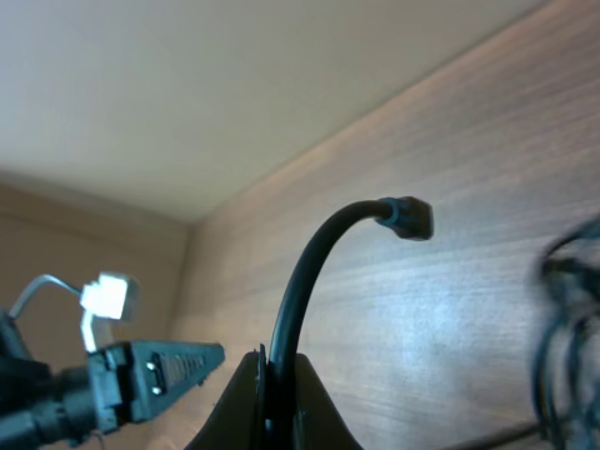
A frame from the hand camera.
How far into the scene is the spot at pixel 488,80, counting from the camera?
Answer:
Maybe 43.3 centimetres.
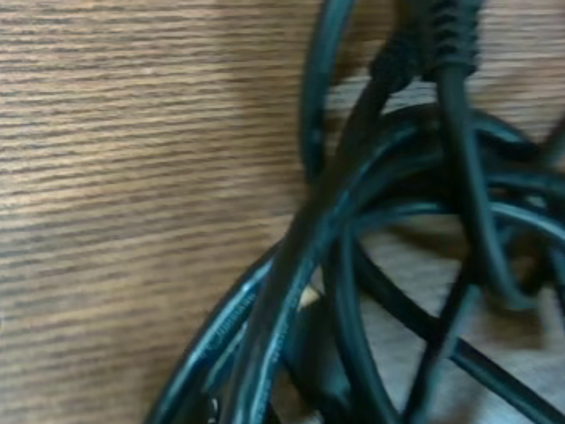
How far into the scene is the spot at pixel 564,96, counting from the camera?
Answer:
Maybe 14.6 centimetres.
